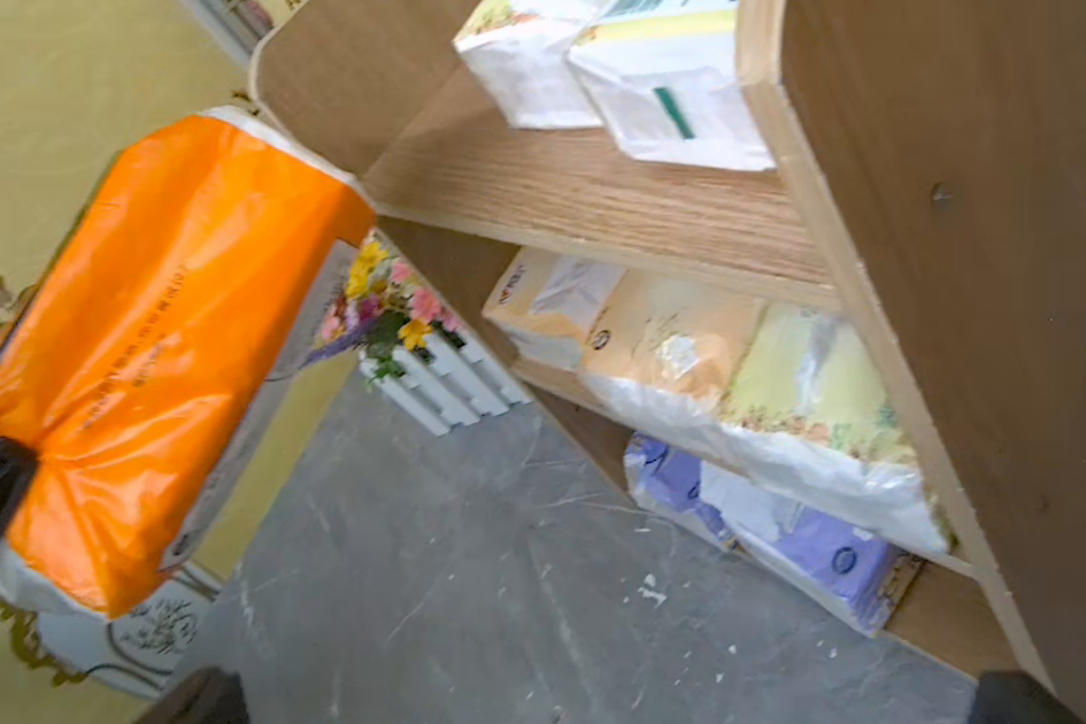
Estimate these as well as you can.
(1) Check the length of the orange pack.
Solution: I'd say 0.17 m.
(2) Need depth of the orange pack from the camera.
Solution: Close to 0.26 m.
